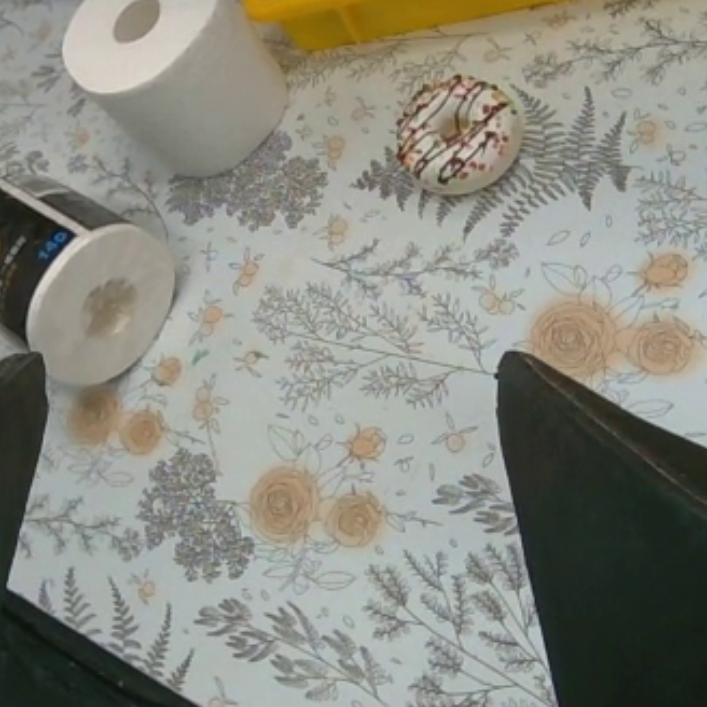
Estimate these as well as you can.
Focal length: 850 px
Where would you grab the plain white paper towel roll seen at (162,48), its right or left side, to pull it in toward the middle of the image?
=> right
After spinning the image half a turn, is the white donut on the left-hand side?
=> yes
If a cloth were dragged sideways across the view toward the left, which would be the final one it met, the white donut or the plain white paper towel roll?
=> the plain white paper towel roll
